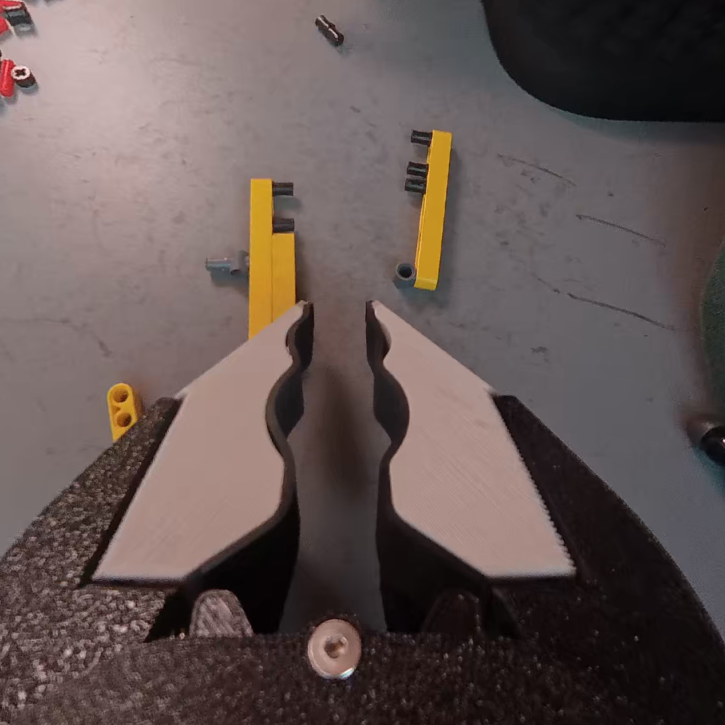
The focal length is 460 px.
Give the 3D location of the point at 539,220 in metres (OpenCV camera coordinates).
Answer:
(0.071, -0.058, 0.189)

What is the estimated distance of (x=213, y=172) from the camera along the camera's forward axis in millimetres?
180

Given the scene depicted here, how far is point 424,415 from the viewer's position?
0.303 feet

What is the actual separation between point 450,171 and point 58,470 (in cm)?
18.1

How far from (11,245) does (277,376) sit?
13.3 cm

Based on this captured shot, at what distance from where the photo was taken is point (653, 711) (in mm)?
52

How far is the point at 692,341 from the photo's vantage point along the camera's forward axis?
0.18 m

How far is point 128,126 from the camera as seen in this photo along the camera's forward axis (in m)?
0.18

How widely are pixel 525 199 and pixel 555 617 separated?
0.17 meters

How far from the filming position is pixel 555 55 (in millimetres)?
194

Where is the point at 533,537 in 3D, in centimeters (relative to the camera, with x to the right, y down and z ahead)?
(2.5, 2.6, 7.0)

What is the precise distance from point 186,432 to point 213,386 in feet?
0.05

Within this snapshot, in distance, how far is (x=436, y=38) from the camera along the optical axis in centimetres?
21.3

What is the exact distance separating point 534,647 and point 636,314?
0.520 feet

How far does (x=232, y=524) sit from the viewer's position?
70 mm

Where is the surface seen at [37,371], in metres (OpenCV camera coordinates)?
(-0.109, 0.003, 0.151)

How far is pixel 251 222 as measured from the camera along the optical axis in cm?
16.7
